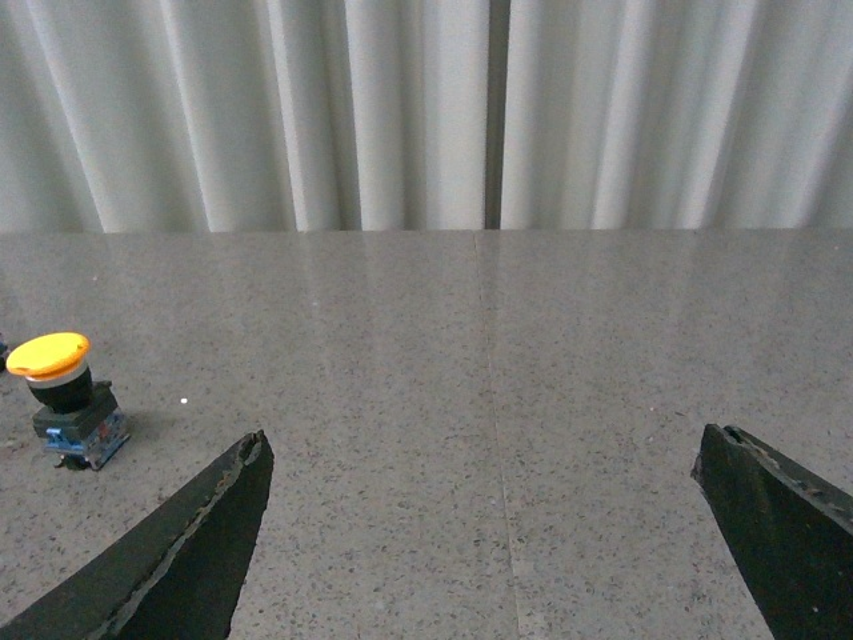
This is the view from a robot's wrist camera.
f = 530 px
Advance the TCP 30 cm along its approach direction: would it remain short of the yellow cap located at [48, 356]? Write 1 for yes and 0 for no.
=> 0
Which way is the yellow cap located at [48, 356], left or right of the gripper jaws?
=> Left.
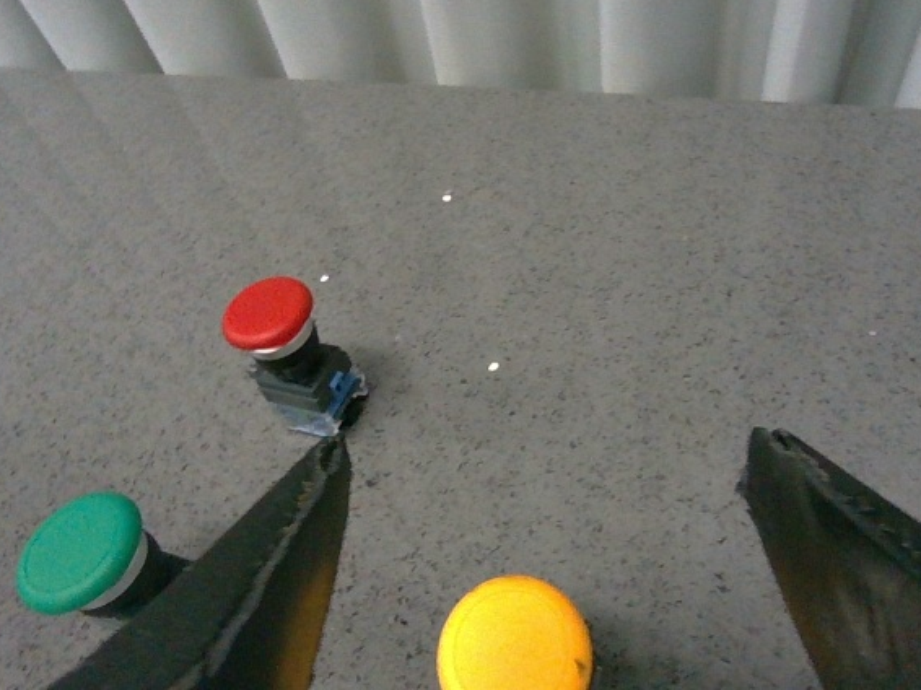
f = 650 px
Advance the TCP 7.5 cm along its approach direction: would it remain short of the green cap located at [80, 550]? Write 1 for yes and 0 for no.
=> 0
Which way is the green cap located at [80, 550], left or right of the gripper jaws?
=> Left.
